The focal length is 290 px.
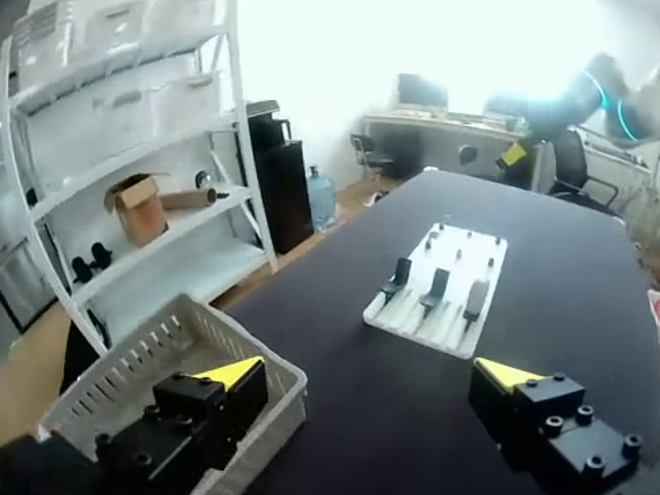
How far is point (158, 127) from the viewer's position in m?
1.009

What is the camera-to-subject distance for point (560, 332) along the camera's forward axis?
284mm

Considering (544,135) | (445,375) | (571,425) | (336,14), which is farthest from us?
(336,14)

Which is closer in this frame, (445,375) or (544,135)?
(445,375)

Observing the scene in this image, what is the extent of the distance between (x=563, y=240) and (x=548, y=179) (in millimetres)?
1800

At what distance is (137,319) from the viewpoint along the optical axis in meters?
1.321

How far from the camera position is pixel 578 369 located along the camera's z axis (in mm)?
228

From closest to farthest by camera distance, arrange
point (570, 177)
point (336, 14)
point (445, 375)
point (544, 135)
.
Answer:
1. point (445, 375)
2. point (544, 135)
3. point (570, 177)
4. point (336, 14)

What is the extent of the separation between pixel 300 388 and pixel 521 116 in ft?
8.362

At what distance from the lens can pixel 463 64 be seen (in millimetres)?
2166

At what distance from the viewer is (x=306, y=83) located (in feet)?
6.577

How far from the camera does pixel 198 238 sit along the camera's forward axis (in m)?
1.865

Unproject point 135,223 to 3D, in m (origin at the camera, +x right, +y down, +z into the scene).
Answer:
(-0.852, -0.109, 1.030)

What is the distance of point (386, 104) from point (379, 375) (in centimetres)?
300.6

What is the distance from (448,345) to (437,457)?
5.62 inches

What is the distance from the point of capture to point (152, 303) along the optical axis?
1423mm

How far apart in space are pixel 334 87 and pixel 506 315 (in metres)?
2.402

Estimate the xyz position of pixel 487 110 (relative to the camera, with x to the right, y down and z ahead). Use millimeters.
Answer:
(1331, -1230, 2004)

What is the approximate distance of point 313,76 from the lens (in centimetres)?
201.5

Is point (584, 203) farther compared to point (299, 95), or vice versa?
point (299, 95)

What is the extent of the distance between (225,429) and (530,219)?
0.701 metres

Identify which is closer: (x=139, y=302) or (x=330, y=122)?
(x=139, y=302)

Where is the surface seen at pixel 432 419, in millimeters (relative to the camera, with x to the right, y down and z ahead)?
(100, 177, 239)
